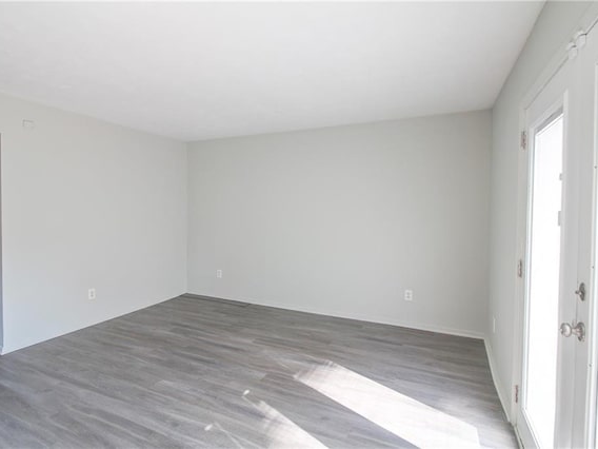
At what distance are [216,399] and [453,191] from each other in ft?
10.3

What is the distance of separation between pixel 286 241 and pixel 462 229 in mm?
2232

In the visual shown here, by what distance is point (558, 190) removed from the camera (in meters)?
1.48

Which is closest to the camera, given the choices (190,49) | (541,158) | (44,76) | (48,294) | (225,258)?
(541,158)

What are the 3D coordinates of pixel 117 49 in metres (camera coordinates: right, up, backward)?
(-1.19, 1.15, -2.10)

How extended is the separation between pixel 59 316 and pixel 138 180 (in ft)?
6.23

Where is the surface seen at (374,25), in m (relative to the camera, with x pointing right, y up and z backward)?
(0.43, 1.14, -1.84)

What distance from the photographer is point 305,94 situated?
2941mm

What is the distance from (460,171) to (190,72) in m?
2.92

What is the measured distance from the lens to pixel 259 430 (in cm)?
207

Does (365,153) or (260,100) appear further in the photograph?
(365,153)

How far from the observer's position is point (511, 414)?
211 cm

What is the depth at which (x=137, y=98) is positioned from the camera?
3064mm

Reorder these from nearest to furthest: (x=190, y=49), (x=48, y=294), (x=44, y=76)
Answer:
(x=190, y=49)
(x=44, y=76)
(x=48, y=294)

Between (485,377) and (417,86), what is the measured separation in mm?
2545

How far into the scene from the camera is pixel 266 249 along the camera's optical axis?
468 cm

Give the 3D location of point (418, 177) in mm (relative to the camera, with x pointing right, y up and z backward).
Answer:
(1403, 550, -3750)

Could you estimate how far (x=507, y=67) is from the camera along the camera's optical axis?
2367 millimetres

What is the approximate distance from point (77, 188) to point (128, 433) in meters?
2.81

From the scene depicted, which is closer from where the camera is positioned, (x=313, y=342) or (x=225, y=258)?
(x=313, y=342)

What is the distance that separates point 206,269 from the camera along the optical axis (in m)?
5.16

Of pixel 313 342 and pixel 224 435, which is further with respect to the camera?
pixel 313 342

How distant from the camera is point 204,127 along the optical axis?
13.7 ft
